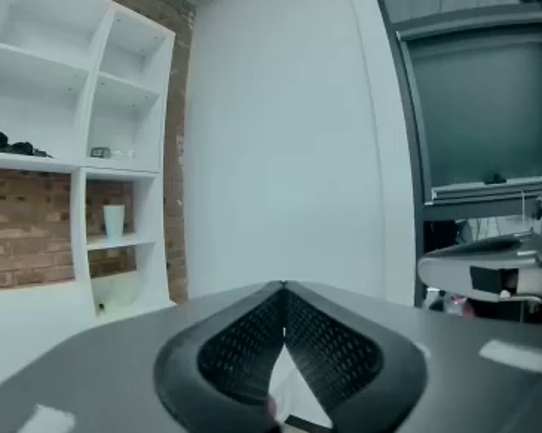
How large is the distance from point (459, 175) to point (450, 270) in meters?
0.922

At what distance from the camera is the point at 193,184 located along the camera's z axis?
120.6cm

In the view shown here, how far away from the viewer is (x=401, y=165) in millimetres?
604

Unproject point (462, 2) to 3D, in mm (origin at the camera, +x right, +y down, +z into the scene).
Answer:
(938, -1018, 560)

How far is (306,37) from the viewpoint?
0.759 meters

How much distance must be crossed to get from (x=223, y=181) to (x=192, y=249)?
0.449 m

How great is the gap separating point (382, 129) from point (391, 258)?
0.411 meters

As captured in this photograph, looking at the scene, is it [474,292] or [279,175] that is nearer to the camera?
[474,292]

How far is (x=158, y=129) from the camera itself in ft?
2.642

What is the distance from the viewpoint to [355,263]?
75.7 cm

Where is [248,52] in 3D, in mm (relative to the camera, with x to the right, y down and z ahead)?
(-126, -805, 935)

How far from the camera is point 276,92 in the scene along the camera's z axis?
866mm

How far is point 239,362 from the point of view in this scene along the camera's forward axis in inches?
3.33

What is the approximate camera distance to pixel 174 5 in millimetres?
1039

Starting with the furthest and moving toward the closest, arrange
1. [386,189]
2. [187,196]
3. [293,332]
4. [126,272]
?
[187,196], [126,272], [386,189], [293,332]

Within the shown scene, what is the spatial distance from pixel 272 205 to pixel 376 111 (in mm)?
533

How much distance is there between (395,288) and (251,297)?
71.2cm

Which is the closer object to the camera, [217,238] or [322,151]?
[322,151]

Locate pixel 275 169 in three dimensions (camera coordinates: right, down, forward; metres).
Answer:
(0.017, -0.190, 0.904)

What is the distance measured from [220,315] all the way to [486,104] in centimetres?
119.3

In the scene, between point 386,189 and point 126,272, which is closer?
point 386,189

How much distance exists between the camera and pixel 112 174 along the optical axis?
686mm

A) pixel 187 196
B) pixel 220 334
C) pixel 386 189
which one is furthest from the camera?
pixel 187 196
